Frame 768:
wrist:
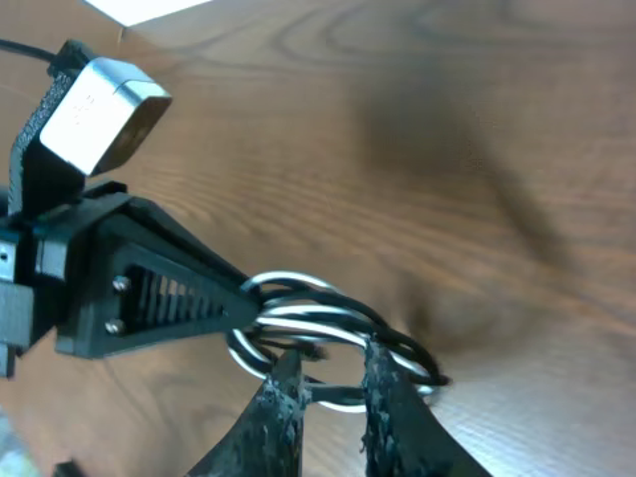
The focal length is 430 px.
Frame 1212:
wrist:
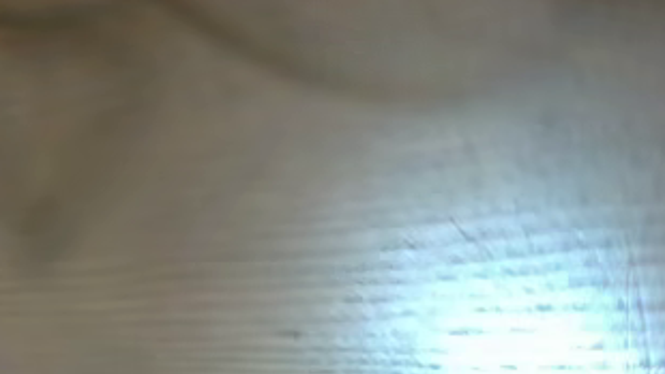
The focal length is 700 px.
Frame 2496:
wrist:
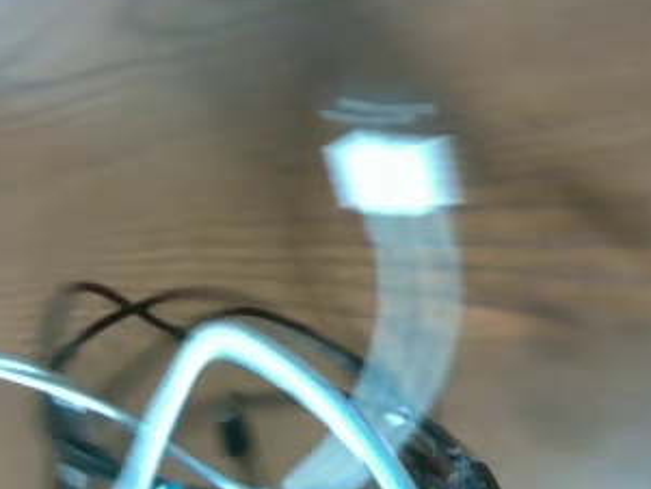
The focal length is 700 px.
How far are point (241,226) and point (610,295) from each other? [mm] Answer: about 234 millimetres
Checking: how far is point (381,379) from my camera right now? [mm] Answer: about 350 millimetres
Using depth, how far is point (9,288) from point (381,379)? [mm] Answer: about 398 millimetres
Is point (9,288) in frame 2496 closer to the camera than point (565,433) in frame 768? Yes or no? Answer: no
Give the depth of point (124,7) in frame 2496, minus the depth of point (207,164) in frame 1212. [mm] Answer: 347 millimetres
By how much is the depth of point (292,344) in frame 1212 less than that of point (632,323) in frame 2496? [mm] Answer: 55 millimetres
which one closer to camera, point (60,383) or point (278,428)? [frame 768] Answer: point (278,428)
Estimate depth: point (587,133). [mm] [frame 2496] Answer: about 291 millimetres
